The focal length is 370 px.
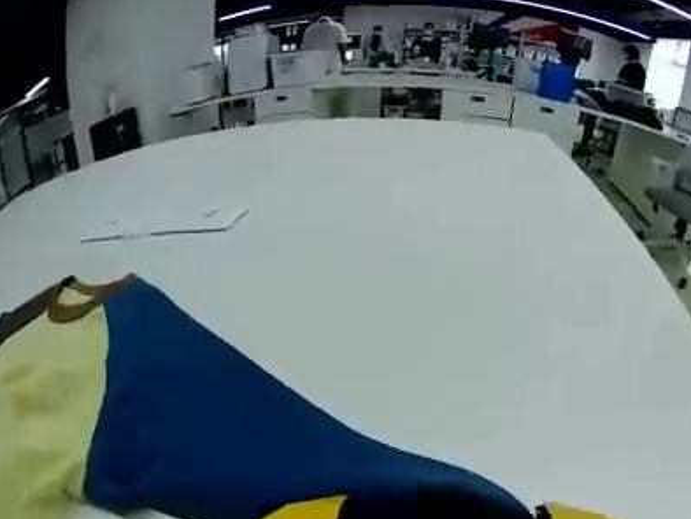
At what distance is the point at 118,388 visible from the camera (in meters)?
0.202

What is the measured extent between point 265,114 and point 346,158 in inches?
75.82

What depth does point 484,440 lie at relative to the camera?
0.519 feet

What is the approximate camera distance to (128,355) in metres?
0.229

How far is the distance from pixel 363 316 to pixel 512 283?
4.69 inches

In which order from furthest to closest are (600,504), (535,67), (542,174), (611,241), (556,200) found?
(535,67) > (542,174) > (556,200) > (611,241) > (600,504)

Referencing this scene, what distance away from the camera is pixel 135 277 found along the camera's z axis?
1.025 ft

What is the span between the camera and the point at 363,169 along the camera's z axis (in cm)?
50.0

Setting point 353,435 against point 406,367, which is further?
point 406,367

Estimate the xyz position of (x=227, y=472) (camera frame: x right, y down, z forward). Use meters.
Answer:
(-0.061, 0.093, 0.147)

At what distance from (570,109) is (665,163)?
0.670 metres

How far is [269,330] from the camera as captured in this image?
246mm

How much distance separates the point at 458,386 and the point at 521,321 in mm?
75

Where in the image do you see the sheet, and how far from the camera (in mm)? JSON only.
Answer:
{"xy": [153, 221], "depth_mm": 444}

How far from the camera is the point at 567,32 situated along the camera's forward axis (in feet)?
12.267

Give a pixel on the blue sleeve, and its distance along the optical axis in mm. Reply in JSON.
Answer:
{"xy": [260, 426], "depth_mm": 168}

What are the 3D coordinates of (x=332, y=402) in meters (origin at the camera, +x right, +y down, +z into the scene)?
(-0.009, 0.077, 0.191)

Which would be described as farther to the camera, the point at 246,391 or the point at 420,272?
the point at 420,272

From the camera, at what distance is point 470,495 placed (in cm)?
10.1
